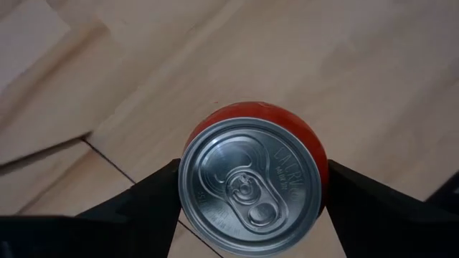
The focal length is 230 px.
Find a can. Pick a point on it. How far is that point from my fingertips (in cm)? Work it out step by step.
Where the fingertips would meet: pixel (252, 171), depth ≈ 11.0 cm
Can: pixel (254, 169), depth ≈ 8.7 cm
Ahead = object depth - fingertip depth = 8.7 - 11.0 = -2.3 cm
Right of the fingertips ≈ -0.1 cm
Down from the fingertips ≈ -0.5 cm
Total distance = √(ahead² + right² + down²) = √((-2.3)² + (-0.1)² + (-0.5)²) = 2.4 cm
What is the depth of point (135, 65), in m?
0.233
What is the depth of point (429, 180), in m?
0.305
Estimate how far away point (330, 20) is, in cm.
21.1
